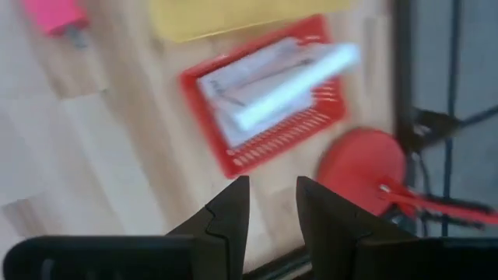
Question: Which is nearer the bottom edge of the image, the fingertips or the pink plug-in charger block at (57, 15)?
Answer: The fingertips

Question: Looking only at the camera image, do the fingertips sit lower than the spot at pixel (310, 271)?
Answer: No

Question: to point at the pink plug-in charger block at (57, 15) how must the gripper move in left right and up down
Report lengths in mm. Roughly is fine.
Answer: Left 160 millimetres, up 80 millimetres

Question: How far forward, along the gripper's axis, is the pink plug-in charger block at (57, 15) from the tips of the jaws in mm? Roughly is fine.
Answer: 120 millimetres

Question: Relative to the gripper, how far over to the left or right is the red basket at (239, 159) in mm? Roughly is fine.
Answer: Left 23 millimetres

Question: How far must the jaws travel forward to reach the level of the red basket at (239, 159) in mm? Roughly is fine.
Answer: 156 millimetres

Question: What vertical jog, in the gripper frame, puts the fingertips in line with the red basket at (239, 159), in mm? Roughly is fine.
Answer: Down 58 millimetres

